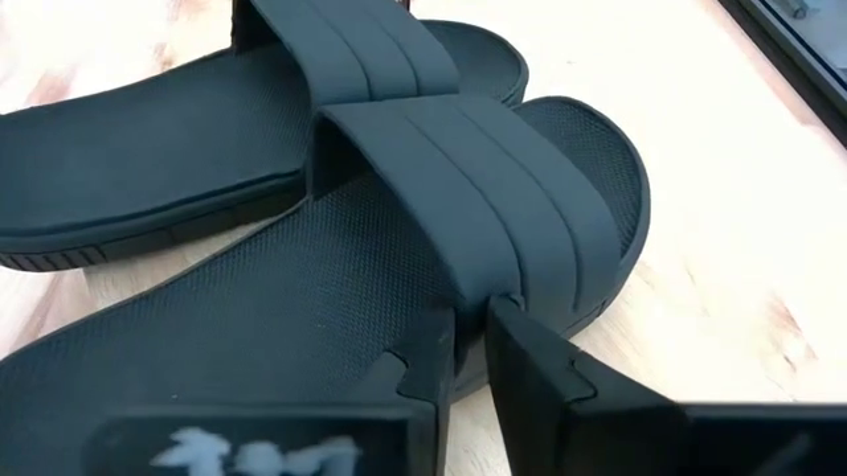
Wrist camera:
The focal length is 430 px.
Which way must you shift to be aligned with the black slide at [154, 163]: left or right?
left

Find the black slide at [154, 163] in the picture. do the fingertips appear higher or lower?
lower

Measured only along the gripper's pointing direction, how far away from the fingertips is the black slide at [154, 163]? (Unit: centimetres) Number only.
6.6

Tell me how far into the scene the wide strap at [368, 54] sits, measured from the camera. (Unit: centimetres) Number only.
16.0

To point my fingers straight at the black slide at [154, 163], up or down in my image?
up

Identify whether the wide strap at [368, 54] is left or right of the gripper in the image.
left

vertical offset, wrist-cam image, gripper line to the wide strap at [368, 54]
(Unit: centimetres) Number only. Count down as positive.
-6.5

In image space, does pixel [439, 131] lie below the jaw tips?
no

